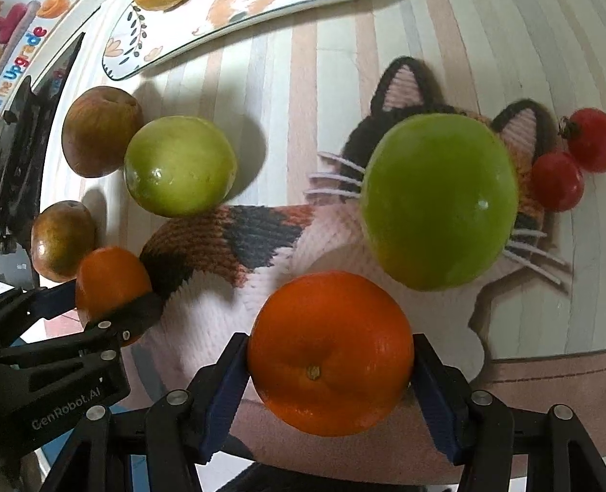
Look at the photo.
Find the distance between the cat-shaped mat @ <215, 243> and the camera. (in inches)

6.3 inches

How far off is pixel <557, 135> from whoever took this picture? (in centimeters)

9.8 centimeters

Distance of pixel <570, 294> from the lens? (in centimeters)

9.5 centimeters

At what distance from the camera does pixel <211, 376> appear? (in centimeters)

8.3 centimeters

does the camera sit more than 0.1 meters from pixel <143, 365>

yep

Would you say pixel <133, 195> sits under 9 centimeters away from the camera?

nope

